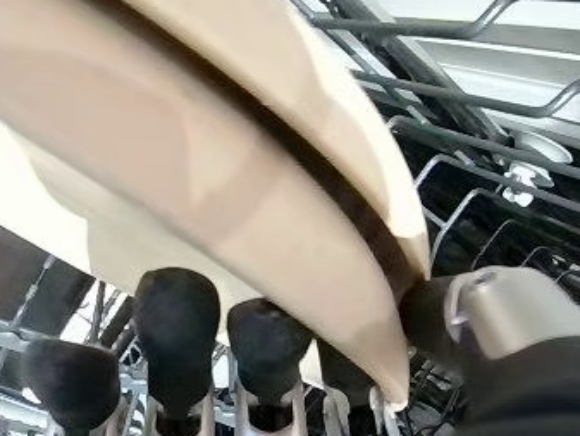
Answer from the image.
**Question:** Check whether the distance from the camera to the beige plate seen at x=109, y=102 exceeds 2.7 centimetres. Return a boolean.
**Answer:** True

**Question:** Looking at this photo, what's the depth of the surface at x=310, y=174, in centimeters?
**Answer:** ~8.2 centimetres.

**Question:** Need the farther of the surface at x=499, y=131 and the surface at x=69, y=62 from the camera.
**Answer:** The surface at x=499, y=131.

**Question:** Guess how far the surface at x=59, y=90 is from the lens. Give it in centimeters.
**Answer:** ~6.1 centimetres.

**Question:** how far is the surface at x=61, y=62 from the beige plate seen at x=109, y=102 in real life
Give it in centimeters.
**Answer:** ~0.7 centimetres.

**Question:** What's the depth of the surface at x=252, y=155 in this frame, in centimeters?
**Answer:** ~7.5 centimetres.

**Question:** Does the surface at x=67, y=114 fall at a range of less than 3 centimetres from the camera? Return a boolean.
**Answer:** False

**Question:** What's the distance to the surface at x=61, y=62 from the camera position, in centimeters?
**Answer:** ~6.1 centimetres.

